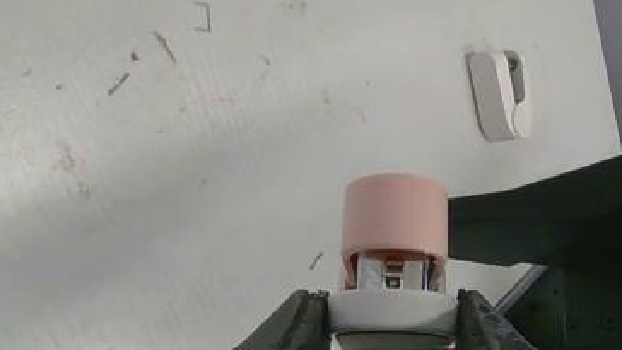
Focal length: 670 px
Query: Depth to the small white clip, please. Give it in centimeters.
Result: 46.1 cm
Query: The small white clip length? Give it in centimeters.
Result: 6.2 cm
